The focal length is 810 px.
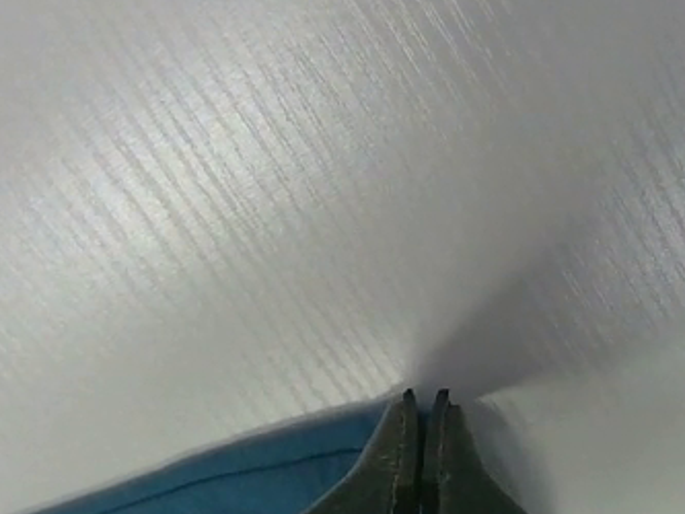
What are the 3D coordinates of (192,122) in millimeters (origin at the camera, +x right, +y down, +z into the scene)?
(-25, -23, 145)

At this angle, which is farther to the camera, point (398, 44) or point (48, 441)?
point (48, 441)

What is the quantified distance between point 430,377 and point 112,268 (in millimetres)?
63

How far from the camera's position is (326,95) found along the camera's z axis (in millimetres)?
138

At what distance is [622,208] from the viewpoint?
134 mm

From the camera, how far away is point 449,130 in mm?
136

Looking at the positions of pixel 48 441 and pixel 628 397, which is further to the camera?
pixel 48 441

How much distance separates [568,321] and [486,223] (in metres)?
0.024

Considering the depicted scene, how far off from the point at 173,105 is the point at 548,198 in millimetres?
66

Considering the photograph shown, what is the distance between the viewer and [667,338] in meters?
0.141

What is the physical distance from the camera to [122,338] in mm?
165

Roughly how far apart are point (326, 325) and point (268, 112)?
41mm

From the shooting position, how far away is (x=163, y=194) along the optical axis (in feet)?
0.496

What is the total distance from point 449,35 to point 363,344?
59mm

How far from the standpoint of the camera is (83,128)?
0.490ft

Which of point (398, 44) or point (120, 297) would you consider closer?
point (398, 44)

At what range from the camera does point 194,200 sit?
0.150 m

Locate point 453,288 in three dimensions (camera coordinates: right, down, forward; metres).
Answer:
(0.020, 0.006, 0.147)

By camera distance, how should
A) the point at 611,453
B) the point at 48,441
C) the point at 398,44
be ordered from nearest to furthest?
the point at 398,44
the point at 611,453
the point at 48,441

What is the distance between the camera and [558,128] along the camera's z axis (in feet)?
0.432

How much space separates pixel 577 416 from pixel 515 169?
0.051 metres

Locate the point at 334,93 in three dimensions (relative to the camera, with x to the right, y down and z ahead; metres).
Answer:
(-0.001, -0.027, 0.138)

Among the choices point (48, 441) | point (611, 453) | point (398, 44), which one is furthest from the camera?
point (48, 441)
